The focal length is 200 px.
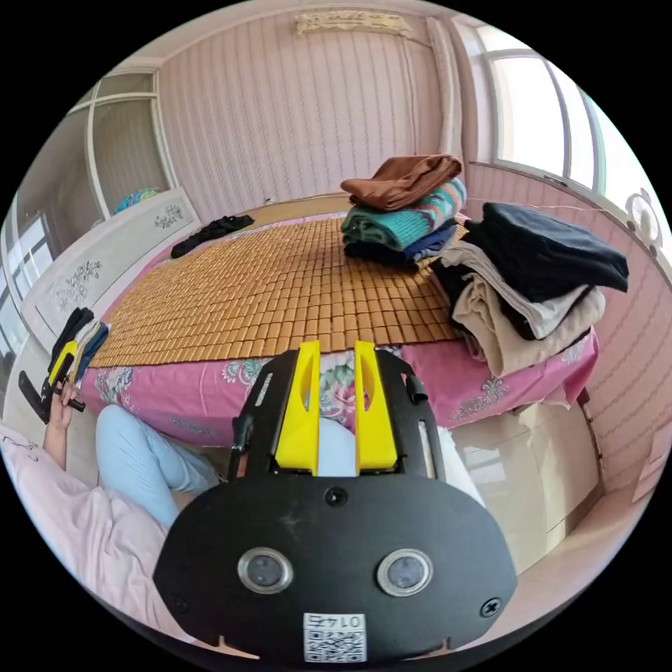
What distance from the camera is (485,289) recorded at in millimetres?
273

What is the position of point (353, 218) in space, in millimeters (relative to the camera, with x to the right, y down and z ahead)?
(42, -346, 486)

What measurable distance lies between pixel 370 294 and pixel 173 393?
0.516 metres

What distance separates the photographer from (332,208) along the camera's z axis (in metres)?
1.147

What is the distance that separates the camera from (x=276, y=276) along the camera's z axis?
576mm

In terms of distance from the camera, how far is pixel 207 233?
113.4cm

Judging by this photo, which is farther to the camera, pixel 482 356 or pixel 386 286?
pixel 386 286

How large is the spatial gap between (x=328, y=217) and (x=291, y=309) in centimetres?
84.6

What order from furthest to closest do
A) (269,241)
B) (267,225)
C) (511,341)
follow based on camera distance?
(267,225), (269,241), (511,341)

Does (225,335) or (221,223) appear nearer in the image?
(225,335)

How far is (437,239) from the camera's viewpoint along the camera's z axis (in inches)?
19.84

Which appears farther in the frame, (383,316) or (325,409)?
(383,316)

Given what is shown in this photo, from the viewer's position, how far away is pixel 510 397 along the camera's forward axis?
324 mm

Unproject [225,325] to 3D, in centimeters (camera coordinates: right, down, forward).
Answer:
(-28.8, -4.5, 45.6)

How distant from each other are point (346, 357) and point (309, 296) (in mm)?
214

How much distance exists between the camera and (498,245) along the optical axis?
24.2 centimetres

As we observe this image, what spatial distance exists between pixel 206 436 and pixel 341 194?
202.1cm

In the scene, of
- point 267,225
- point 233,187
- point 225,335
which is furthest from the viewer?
point 233,187

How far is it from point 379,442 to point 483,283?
346 mm

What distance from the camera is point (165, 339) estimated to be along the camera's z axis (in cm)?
45.6

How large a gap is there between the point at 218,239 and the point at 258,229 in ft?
1.125

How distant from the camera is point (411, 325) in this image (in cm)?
37.6

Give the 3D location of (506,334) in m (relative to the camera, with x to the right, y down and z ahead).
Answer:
(0.262, -0.013, 0.241)
